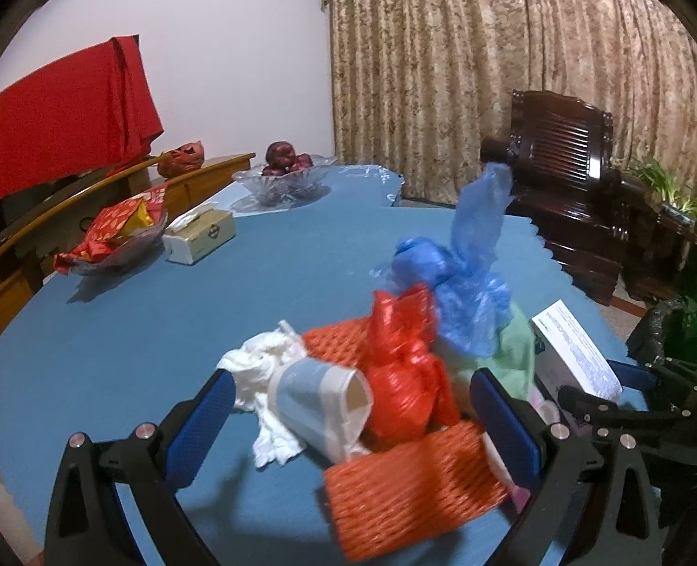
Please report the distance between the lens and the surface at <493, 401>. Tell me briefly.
Somewhere near 0.3 ft.
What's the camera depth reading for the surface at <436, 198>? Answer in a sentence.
The camera is 7.2 ft from the surface at <436, 198>.
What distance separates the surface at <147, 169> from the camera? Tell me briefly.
Around 4.1 ft.
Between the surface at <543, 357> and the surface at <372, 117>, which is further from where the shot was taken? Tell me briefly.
Probably the surface at <372, 117>.
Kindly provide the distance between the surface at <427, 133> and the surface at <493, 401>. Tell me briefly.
Around 7.5 ft, point to point.
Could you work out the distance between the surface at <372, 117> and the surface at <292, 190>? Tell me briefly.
Roughly 6.4 ft in a straight line.
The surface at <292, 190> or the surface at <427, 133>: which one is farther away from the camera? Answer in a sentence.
That's the surface at <427, 133>.
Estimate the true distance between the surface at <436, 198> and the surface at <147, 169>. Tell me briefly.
approx 6.8 ft
